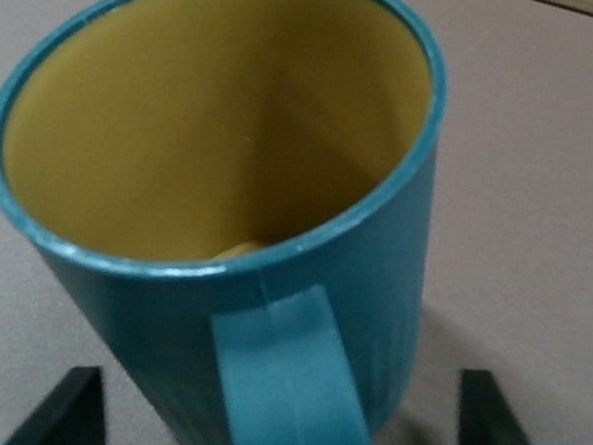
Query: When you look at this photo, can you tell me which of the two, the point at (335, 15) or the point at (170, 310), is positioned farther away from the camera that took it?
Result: point at (335, 15)
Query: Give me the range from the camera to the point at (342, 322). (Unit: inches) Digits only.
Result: 4.3
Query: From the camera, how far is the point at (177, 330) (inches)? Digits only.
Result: 4.0
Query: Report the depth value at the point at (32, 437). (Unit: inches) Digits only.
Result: 4.9
